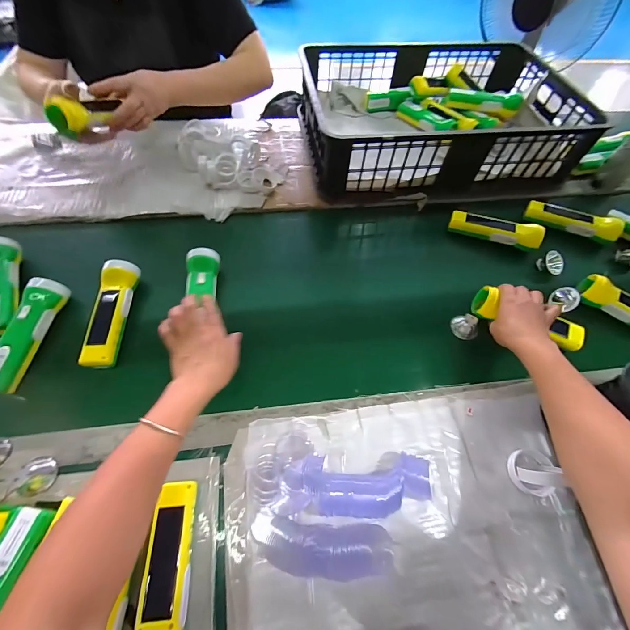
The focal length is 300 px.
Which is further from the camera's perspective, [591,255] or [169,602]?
[591,255]

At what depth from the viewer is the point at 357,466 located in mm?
397

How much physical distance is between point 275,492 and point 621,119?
3.733ft

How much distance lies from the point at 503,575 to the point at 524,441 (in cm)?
16.4

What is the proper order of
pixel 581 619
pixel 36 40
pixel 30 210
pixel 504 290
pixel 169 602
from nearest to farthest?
1. pixel 169 602
2. pixel 581 619
3. pixel 504 290
4. pixel 30 210
5. pixel 36 40

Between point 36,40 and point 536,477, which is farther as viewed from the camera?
point 36,40

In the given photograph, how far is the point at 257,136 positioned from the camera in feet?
2.532

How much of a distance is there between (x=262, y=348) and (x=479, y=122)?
29.68 inches

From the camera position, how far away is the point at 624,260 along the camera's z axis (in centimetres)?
59.9

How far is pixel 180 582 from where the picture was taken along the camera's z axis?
1.011 ft

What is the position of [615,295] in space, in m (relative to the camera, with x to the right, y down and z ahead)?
(0.510, -0.033, 0.520)

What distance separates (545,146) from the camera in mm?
611

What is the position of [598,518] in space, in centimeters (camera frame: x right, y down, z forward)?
(25.1, 18.0, 27.2)

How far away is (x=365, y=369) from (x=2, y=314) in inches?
24.27

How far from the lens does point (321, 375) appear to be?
0.633 metres

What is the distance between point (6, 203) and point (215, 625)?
2.690 feet

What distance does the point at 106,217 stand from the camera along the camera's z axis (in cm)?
60.8

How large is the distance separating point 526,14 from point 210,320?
1400 mm

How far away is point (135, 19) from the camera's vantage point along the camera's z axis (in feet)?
2.158

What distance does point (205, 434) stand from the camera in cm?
40.5

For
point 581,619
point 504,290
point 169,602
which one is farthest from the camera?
point 504,290

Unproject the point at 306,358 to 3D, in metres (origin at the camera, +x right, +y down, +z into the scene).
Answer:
(-0.019, 0.093, 0.647)

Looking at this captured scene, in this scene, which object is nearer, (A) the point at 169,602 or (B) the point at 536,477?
(A) the point at 169,602
